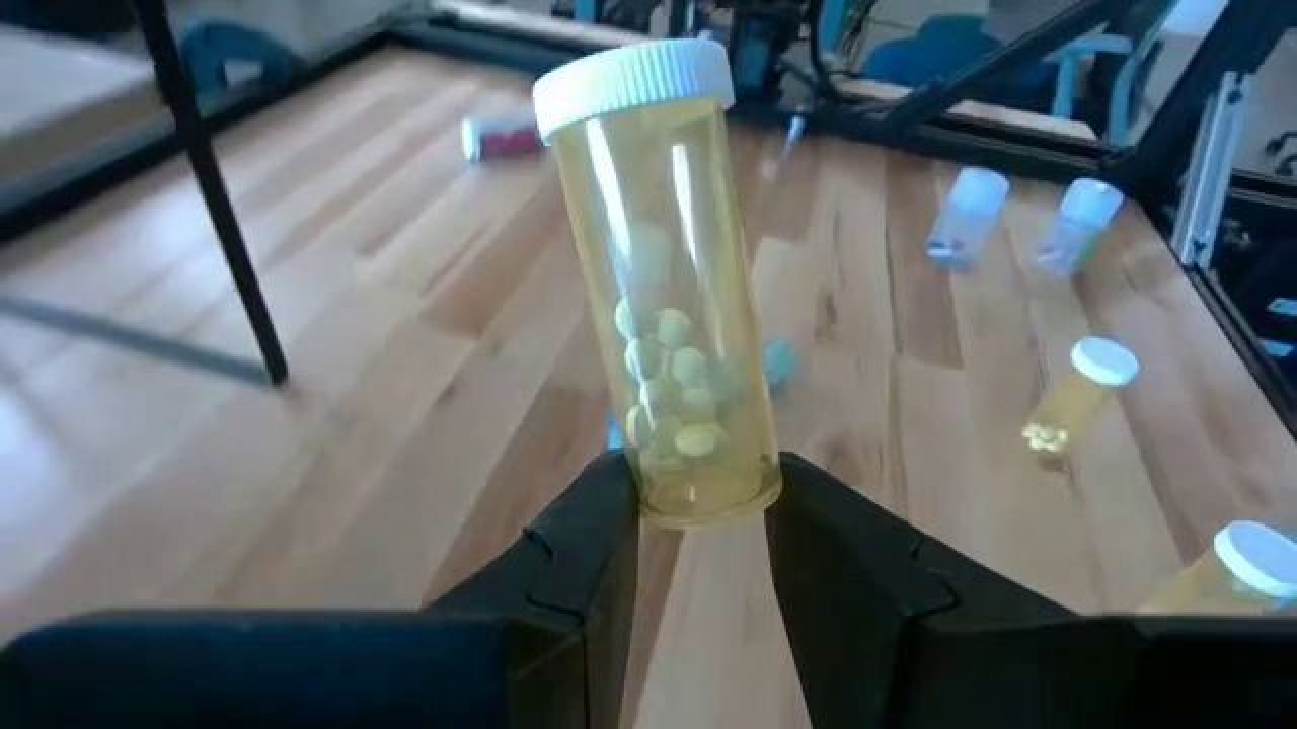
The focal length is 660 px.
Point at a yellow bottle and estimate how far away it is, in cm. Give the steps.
Location: (633, 102)
Edge pixels: (624, 47), (710, 521)
Span in pixels = √((710 − 624)² + (521 − 47)²) = 482 px
Real span ≈ 6.5 cm
Distance from the camera = focal length × real span ÷ span in pixels = 660 × 6.5 ÷ 482 = 8.9 cm
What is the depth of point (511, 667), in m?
0.035
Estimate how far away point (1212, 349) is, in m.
0.422
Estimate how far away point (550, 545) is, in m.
0.071
